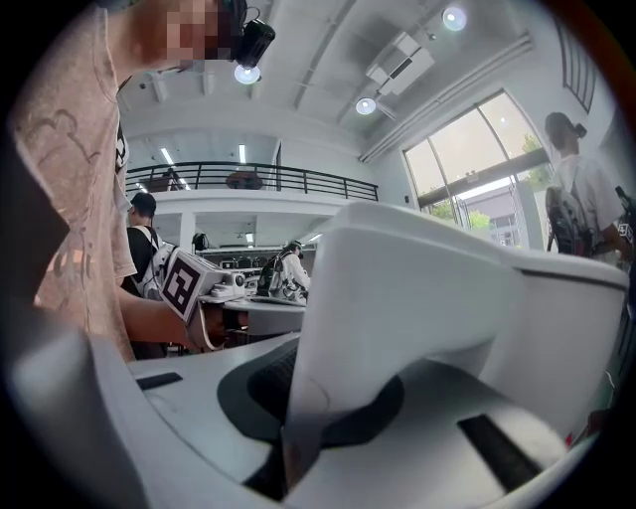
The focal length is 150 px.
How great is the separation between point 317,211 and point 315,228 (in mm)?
1147

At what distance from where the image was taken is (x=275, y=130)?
2.95 m

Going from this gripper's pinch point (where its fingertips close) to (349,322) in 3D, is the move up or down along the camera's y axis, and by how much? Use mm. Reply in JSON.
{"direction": "up", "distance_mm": 24}

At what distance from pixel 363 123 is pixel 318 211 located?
3.08m

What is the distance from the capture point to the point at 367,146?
374.4cm

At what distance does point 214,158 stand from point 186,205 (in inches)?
103.19

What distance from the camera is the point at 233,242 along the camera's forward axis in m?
3.86

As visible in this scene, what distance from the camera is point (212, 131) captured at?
2622mm

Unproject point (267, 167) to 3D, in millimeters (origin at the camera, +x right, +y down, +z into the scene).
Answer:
(-1064, -1810, 2831)

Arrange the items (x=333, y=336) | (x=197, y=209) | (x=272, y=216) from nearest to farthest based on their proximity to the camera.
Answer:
(x=333, y=336) → (x=197, y=209) → (x=272, y=216)

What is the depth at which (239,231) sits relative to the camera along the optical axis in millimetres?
3568

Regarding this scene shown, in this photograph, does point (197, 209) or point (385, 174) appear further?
point (385, 174)

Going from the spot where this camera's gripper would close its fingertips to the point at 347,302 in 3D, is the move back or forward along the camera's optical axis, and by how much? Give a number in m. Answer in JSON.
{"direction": "back", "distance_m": 0.047}

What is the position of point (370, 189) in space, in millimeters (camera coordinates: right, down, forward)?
(1408, -1729, 3766)

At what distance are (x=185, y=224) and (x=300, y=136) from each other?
10.539ft

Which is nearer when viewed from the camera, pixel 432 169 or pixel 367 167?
pixel 432 169

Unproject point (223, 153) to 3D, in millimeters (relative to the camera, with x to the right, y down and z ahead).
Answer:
(-2730, -2861, 3414)

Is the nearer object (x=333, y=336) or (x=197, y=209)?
(x=333, y=336)

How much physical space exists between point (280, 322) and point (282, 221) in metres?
3.29

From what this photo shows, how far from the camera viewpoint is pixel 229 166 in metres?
2.59

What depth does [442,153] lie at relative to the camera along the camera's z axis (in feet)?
7.94

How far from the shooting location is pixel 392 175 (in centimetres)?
343.1

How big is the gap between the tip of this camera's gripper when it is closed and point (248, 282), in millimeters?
2656

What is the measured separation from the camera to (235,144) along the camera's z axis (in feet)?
10.62

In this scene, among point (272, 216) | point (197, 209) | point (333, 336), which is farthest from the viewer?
point (272, 216)

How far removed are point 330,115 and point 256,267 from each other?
13.981 ft

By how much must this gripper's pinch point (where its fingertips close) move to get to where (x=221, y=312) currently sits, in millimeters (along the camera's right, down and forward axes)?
(-91, 7, 23)
